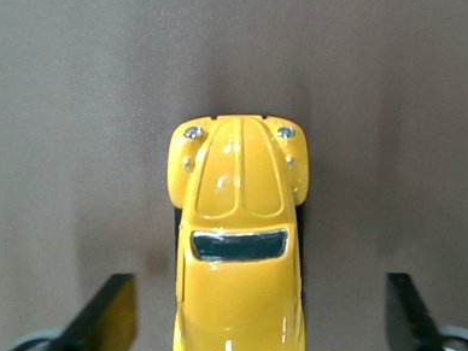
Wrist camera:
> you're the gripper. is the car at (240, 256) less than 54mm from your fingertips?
yes
